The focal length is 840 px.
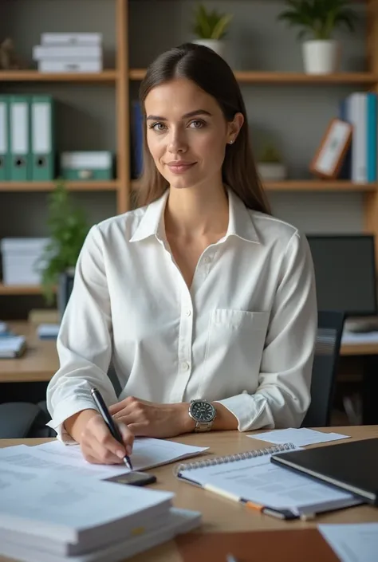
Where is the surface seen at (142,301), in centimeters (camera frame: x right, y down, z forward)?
(-10, 4, 179)

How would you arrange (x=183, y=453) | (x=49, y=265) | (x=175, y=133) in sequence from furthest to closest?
(x=49, y=265)
(x=175, y=133)
(x=183, y=453)

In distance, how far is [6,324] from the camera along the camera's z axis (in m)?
3.32

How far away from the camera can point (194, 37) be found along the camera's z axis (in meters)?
3.67

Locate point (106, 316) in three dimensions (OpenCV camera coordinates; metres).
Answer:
(-0.18, 0.08, 1.78)

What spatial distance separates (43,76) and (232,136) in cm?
174

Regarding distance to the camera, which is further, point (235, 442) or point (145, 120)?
point (145, 120)

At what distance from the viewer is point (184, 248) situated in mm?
1889

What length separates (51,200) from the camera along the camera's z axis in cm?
369

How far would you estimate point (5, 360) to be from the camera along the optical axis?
254 cm

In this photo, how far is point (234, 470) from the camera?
48.5 inches

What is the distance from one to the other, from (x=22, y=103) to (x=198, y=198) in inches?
68.7

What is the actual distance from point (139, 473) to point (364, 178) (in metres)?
2.56

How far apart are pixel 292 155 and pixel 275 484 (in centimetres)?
277

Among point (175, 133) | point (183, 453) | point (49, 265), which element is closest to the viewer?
point (183, 453)

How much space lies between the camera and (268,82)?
3.64m

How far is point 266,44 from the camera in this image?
3715mm

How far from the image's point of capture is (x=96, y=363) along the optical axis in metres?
1.71

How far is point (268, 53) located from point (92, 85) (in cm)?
79

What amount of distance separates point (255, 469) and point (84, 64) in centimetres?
253

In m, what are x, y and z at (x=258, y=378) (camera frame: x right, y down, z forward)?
(0.15, 0.21, 1.78)

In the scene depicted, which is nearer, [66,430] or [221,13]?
[66,430]

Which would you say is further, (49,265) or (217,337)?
(49,265)
